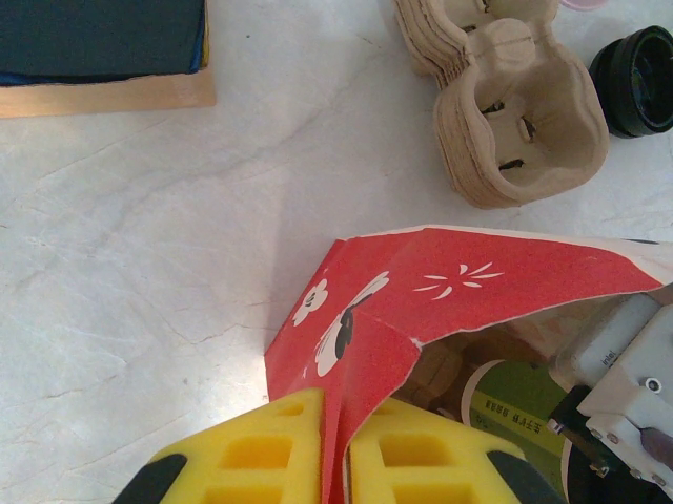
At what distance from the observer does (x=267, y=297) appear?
322mm

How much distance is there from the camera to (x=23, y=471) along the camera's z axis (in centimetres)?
28.2

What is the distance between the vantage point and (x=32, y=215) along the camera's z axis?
0.290 meters

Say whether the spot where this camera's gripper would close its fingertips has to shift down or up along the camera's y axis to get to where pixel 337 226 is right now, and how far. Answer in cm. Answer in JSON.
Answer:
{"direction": "up", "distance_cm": 5.7}

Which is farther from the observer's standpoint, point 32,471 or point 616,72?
point 616,72

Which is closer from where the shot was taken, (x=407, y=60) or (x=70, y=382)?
(x=70, y=382)

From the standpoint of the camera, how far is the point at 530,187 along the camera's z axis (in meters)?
0.279

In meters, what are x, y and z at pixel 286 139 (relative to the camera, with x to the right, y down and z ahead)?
(-0.035, -0.092, 0.331)

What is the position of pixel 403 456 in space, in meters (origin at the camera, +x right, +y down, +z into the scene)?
(0.013, 0.035, 0.071)

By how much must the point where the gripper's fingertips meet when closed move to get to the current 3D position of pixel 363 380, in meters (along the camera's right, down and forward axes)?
(0.005, -0.011, -0.014)

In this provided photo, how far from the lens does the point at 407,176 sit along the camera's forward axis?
1.150 feet

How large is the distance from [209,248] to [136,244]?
0.173 ft

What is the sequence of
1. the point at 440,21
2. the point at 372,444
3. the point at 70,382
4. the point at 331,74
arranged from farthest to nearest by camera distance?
the point at 331,74 > the point at 70,382 > the point at 440,21 > the point at 372,444

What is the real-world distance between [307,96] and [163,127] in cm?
11.6

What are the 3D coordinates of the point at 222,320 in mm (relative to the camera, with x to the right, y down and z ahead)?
(-82, 51, 314)

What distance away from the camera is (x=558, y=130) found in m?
0.307

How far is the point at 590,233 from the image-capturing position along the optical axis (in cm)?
38.6

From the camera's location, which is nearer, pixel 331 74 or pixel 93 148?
pixel 93 148

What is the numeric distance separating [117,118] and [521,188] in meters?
0.294

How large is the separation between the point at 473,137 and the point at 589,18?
9.91 inches

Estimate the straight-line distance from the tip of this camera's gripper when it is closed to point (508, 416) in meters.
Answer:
0.176

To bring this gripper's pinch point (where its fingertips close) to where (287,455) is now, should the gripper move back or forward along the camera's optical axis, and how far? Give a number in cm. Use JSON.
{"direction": "back", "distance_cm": 2.5}

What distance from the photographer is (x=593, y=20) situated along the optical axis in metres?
0.398

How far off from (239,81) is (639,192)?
0.390 m

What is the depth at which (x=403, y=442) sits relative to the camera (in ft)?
0.231

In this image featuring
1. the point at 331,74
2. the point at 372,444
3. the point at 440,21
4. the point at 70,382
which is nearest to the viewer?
the point at 372,444

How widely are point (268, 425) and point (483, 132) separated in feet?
0.829
